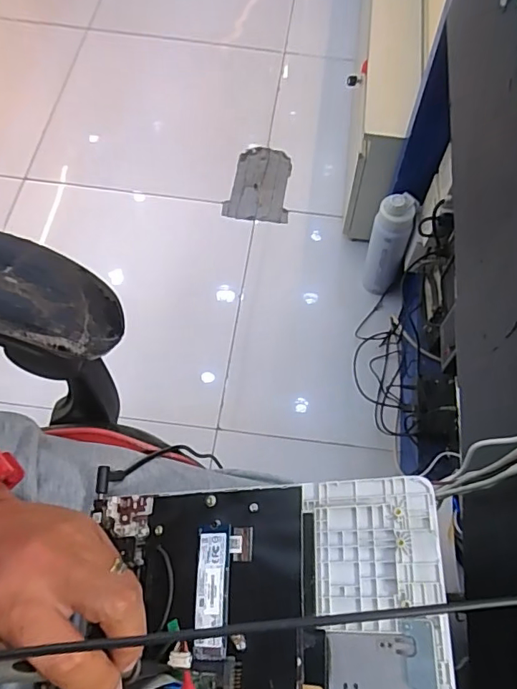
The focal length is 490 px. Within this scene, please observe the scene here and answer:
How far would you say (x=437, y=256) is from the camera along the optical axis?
965 mm

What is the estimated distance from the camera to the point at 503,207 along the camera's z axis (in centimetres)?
41.8

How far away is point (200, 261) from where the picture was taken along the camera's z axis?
4.739 feet

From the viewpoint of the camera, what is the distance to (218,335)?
152.5 centimetres

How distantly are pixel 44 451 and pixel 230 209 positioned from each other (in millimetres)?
1051

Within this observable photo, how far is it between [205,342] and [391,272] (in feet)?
2.075

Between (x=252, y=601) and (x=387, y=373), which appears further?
(x=387, y=373)

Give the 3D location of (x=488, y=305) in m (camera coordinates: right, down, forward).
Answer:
(0.193, -0.032, 0.410)

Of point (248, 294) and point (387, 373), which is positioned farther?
point (248, 294)

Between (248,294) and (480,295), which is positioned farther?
(248,294)

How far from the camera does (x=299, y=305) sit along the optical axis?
4.753 ft

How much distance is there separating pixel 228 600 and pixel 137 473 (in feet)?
0.485

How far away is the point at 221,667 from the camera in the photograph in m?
0.270

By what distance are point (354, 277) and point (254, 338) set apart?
346 millimetres

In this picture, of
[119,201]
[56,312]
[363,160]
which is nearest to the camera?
[56,312]

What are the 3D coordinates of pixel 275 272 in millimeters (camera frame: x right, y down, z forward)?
(50, -201, 1429)

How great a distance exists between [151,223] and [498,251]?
114.7 cm

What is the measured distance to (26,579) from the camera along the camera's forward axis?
0.223 m

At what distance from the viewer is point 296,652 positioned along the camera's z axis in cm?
25.7

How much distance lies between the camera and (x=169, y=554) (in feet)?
1.018

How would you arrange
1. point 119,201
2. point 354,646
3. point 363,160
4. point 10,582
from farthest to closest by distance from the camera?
point 119,201
point 363,160
point 354,646
point 10,582

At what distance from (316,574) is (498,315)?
24.9cm

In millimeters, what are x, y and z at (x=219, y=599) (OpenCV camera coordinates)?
(-23, 152, 284)
